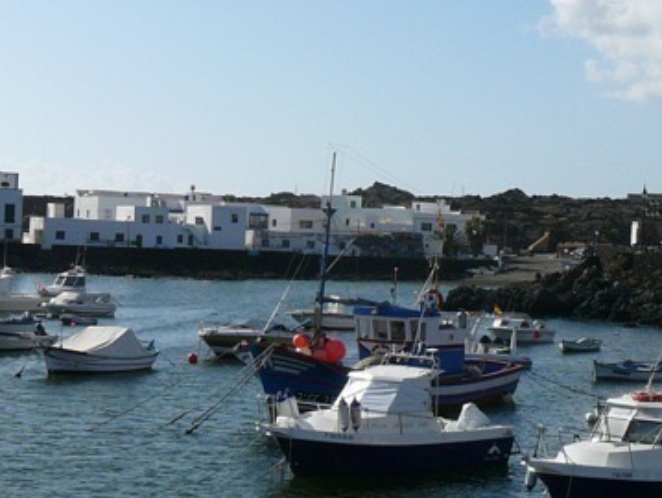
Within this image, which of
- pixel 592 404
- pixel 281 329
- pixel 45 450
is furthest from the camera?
pixel 281 329

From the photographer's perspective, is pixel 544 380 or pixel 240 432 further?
pixel 544 380

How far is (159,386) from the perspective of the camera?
187ft

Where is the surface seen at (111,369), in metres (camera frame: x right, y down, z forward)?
(-10.03, 5.55, 59.70)

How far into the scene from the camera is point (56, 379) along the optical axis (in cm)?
5877

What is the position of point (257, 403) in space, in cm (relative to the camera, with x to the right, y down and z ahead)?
(-295, 624, 5222)

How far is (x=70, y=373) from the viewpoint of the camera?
59451 mm

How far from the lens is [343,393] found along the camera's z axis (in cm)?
3849

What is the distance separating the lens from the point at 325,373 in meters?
44.0

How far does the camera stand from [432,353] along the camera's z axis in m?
45.1

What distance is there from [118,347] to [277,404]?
22928 mm

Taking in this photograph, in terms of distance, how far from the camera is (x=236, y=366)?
6439cm

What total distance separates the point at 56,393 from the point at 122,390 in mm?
2824

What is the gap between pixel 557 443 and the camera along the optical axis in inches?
1650

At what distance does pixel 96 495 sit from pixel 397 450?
838 cm

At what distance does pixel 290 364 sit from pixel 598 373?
2286 centimetres

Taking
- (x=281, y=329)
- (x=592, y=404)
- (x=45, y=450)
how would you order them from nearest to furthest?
1. (x=45, y=450)
2. (x=592, y=404)
3. (x=281, y=329)

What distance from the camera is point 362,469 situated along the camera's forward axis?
120 feet

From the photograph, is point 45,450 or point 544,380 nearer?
point 45,450

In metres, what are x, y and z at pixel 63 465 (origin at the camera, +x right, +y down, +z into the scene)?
(-7.90, 6.43, 38.71)

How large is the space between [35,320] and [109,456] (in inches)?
1587

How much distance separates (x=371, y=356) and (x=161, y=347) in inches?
1218
